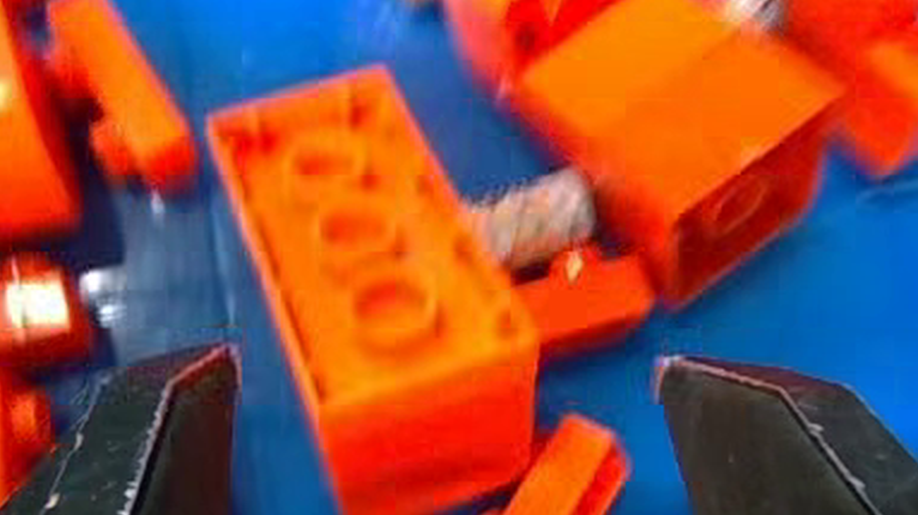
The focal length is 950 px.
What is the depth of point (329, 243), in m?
0.131
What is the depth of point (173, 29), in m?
0.163
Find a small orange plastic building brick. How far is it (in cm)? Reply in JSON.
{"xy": [408, 341], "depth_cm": 11.9}
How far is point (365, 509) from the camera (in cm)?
13.4
